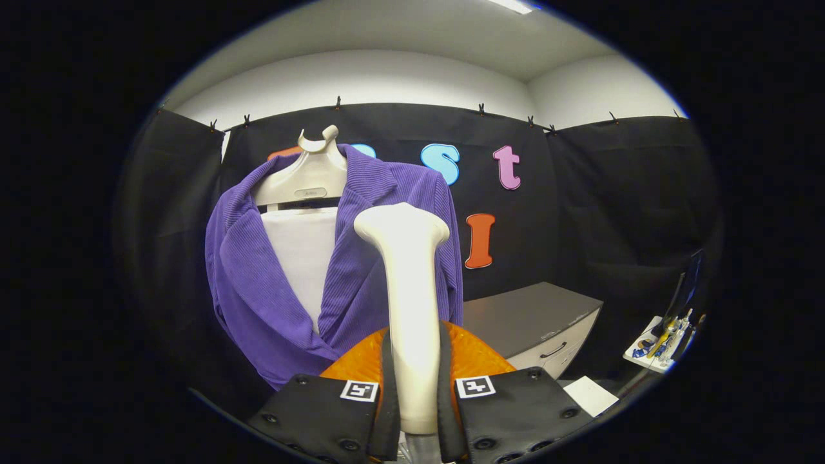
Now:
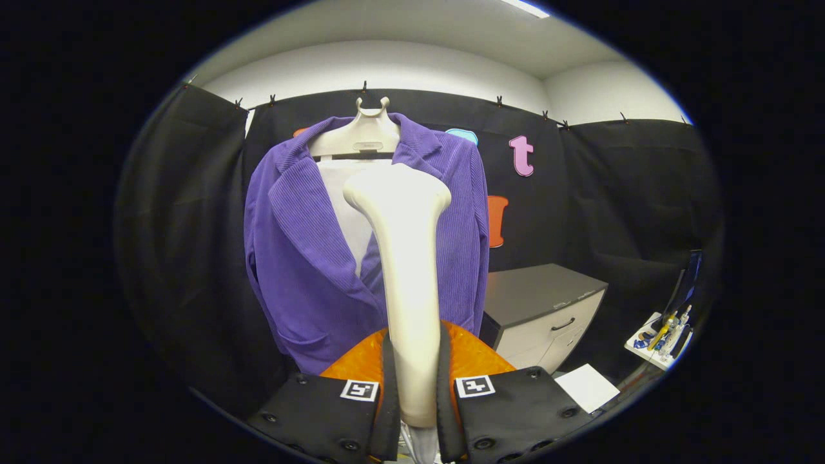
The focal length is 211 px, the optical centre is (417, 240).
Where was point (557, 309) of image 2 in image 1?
[546, 339]
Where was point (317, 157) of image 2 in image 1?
[263, 207]
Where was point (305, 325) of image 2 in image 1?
[281, 368]
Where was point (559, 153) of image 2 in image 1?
[547, 161]
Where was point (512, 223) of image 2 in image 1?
[500, 241]
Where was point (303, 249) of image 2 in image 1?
[258, 311]
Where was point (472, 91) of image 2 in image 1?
[451, 100]
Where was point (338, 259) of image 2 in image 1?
[293, 319]
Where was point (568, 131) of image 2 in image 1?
[556, 137]
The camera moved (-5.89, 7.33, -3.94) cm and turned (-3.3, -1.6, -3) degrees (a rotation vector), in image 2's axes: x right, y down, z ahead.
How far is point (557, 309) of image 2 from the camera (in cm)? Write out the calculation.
Same point in image 1: (546, 339)
Lens distortion: too large to triangulate
Estimated depth ~ 44.4 cm
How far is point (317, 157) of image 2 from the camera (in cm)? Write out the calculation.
Same point in image 1: (263, 207)
Lens distortion: too large to triangulate
Estimated depth ~ 30.8 cm
